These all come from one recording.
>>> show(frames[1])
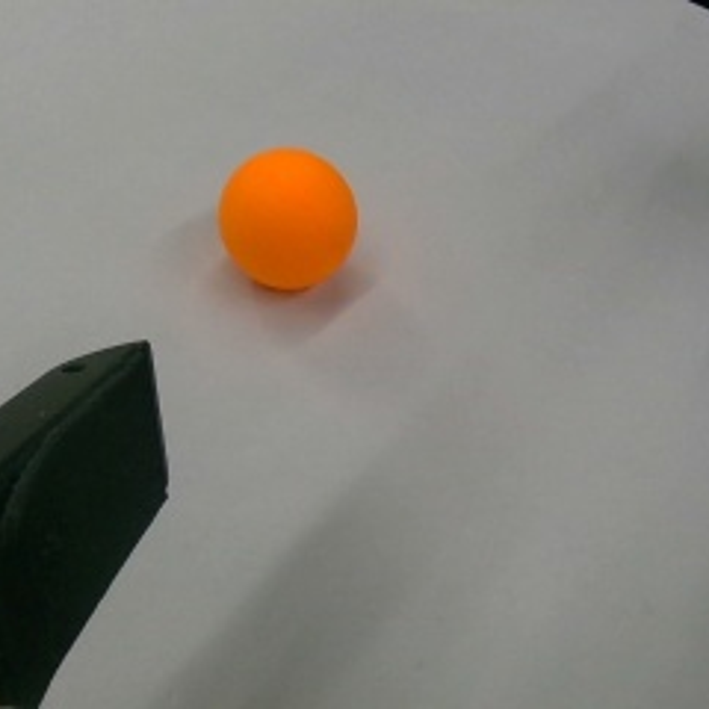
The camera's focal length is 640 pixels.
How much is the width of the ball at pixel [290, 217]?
approximately 38 millimeters

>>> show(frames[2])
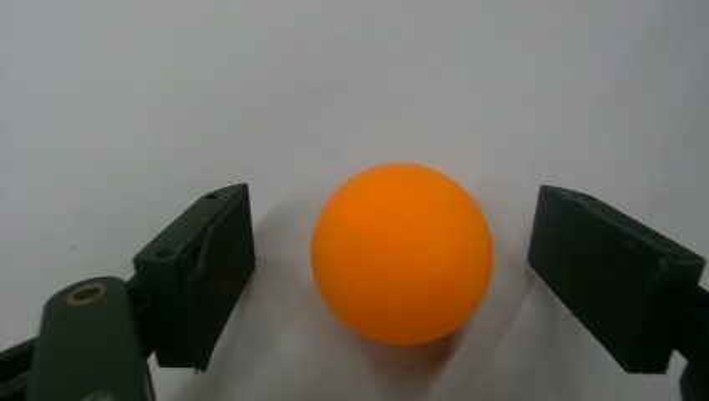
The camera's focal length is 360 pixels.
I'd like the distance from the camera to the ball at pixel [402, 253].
approximately 68 millimeters

